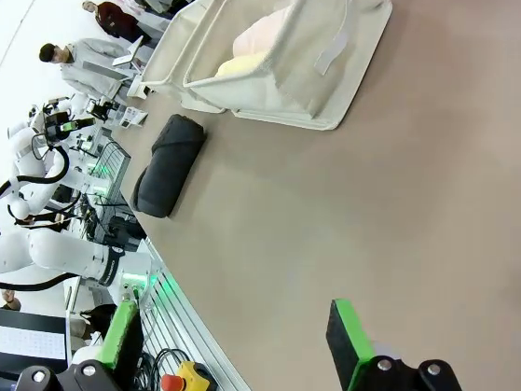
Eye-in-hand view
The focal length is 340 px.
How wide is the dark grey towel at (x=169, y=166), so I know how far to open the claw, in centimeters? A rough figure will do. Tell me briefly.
The dark grey towel at (x=169, y=166) is roughly 8 cm across.
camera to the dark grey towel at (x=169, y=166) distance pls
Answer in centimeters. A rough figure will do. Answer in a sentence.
The estimated depth of the dark grey towel at (x=169, y=166) from the camera is 65 cm.
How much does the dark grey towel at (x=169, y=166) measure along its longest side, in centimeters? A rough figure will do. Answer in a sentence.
The span of the dark grey towel at (x=169, y=166) along its longest direction is 21 cm.
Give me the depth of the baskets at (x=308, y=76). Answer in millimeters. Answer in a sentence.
Seen from the camera, the baskets at (x=308, y=76) lies at a depth of 348 mm.
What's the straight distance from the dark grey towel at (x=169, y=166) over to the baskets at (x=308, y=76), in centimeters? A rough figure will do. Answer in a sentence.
In the real scene, the dark grey towel at (x=169, y=166) and the baskets at (x=308, y=76) are separated by 37 cm, point to point.
